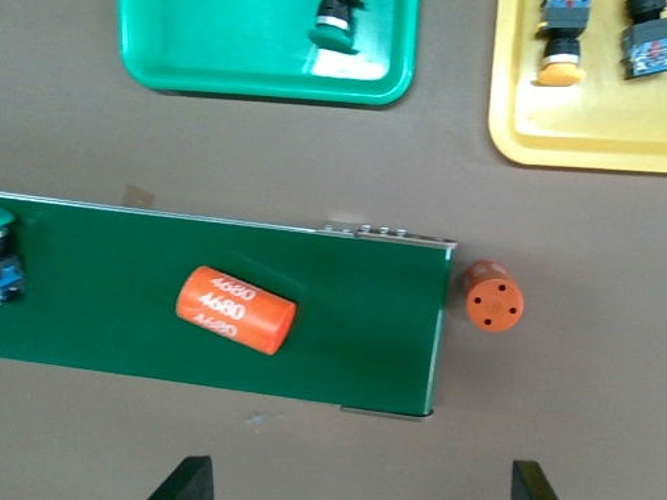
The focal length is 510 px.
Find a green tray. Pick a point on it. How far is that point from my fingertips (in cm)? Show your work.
Where the fingertips would meet: pixel (367, 473), depth ≈ 16.4 cm
Green tray: pixel (267, 82), depth ≈ 44.2 cm
Ahead = object depth − fingertip depth = 44.2 − 16.4 = 27.8 cm
Right of the fingertips ≈ -10.5 cm
Down from the fingertips ≈ -23.9 cm
Total distance = √(ahead² + right² + down²) = √(27.8² + (-10.5)² + (-23.9)²) = 38.1 cm
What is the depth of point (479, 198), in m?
0.467
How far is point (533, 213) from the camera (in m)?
0.467
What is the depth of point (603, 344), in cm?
49.3
